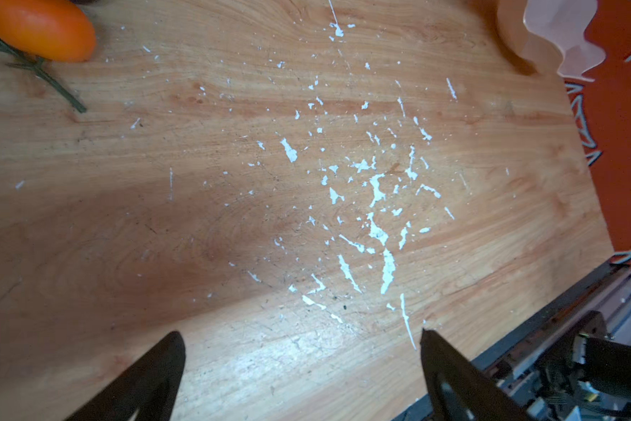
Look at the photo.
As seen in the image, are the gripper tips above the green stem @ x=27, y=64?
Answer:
No.
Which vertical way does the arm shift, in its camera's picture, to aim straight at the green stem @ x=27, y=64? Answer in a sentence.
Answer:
The answer is up.
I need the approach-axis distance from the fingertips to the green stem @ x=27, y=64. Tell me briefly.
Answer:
0.100 meters or so.
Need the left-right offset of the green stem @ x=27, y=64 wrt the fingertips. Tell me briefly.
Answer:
0.158 meters to the left.
